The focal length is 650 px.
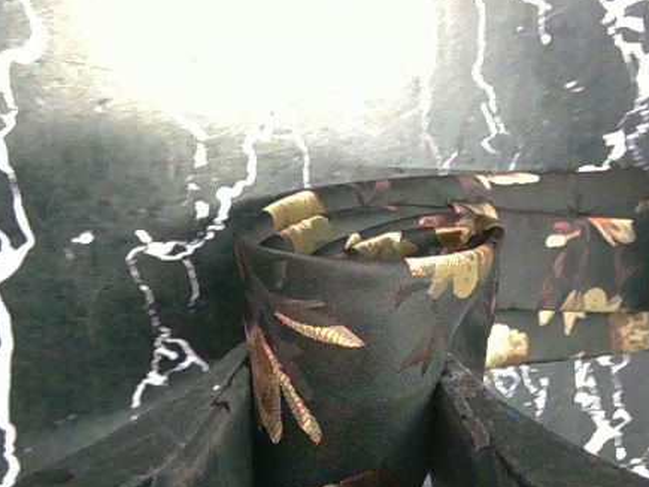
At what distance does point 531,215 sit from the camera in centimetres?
20.8

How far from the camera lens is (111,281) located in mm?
181

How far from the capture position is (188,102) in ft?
0.587

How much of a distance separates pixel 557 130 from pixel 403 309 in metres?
0.137

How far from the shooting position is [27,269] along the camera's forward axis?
174 millimetres

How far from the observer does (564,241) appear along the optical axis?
21.2 centimetres

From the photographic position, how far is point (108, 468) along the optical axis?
0.255ft

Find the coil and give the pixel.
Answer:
[346, 368]

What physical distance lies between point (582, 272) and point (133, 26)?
0.522 ft

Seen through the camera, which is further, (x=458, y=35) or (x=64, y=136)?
(x=458, y=35)

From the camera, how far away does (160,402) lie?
19.0cm

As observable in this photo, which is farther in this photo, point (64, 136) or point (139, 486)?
point (64, 136)

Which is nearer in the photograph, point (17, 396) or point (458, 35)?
point (17, 396)

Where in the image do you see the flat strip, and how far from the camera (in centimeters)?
(612, 241), 22.0 centimeters

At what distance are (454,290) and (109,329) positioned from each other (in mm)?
110

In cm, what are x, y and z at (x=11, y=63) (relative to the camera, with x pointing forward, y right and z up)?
(16.5, -7.7, 4.4)

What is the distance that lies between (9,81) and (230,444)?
114mm

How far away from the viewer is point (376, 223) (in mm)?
157

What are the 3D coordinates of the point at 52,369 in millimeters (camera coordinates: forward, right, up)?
(180, -75, -35)
